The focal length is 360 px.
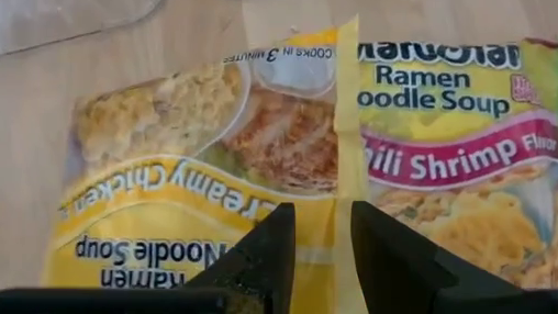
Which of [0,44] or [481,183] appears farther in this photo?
[0,44]

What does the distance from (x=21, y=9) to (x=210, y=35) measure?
0.400 feet

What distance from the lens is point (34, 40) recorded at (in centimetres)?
20.6

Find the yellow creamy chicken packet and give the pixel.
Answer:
[198, 184]

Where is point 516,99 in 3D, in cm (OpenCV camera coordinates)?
(9.2, -2.2, 13.3)

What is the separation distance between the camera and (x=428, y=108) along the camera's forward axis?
131 millimetres

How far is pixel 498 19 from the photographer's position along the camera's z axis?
0.564 feet

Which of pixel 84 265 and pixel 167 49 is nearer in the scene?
pixel 84 265

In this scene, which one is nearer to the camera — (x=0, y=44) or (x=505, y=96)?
(x=505, y=96)

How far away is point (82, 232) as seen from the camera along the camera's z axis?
12.5cm

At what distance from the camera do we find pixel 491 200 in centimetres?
12.2

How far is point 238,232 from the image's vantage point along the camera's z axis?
0.12 meters

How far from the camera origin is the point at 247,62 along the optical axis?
135 mm

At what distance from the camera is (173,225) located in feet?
0.40

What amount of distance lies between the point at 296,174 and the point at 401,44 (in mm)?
69

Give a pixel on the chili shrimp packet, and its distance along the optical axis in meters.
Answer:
[471, 164], 0.125 meters

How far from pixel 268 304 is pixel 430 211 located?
8.5 cm

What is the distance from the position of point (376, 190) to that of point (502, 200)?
1.76 inches

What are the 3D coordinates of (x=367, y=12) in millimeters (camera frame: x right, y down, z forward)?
(46, -76, 183)
